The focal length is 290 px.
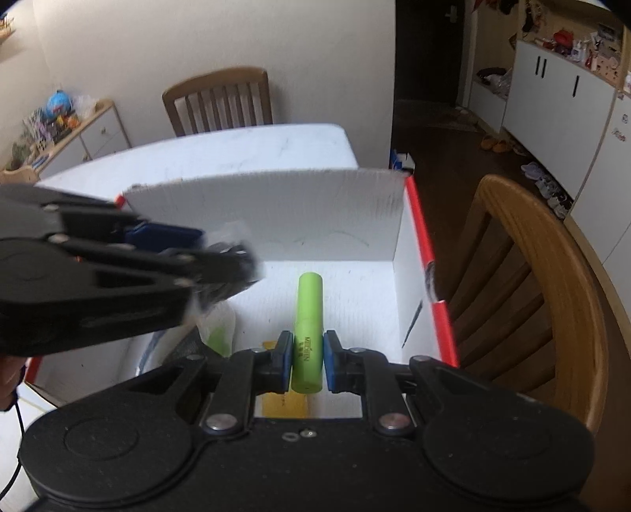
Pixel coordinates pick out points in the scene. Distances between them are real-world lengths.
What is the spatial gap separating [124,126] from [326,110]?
0.985 meters

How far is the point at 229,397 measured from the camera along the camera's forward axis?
0.067 m

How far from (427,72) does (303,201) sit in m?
2.832

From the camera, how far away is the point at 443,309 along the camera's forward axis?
0.145 metres

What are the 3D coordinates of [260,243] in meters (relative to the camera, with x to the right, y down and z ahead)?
(-0.050, -0.026, 0.298)

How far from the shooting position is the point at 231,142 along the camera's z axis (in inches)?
20.37

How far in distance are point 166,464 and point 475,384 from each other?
0.081 metres

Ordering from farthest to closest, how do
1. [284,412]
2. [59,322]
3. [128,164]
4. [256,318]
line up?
[128,164] > [256,318] > [284,412] > [59,322]

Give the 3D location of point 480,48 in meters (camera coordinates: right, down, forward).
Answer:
(1.564, -2.017, 1.758)

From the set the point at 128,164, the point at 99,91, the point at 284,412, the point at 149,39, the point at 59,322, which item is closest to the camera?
the point at 59,322

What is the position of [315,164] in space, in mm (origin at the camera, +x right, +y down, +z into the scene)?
(10, -164, 438)

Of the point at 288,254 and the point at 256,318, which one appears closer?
the point at 256,318

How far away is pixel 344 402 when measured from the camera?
21.5 centimetres

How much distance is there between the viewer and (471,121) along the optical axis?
213.2 centimetres

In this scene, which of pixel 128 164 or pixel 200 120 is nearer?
pixel 128 164

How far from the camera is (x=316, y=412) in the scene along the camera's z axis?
21.1cm

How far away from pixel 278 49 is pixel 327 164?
0.877 meters

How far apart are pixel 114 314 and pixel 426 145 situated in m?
2.253

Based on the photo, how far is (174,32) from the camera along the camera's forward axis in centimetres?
81.0

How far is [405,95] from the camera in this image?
234.4 cm

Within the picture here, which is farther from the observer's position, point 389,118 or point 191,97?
point 389,118

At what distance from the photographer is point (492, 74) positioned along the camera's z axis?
179.4 cm

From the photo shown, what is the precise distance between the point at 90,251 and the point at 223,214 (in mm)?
186
